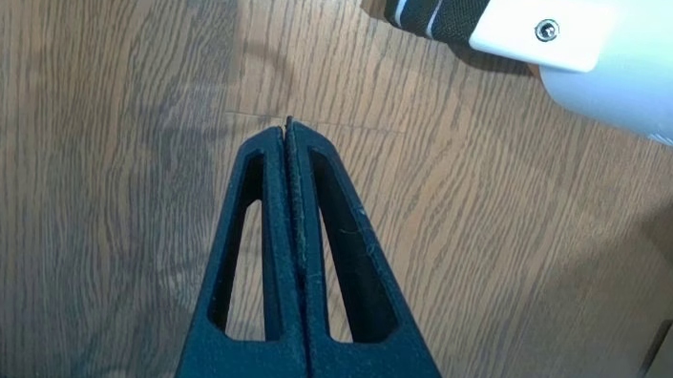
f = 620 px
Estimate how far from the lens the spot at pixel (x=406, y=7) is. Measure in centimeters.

32.7

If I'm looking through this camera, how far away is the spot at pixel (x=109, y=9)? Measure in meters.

0.368

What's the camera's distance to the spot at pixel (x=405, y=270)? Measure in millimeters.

461

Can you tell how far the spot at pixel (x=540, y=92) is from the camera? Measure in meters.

0.419

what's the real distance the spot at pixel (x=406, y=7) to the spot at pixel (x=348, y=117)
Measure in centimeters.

10.1

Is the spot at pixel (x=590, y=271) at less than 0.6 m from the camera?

Yep.

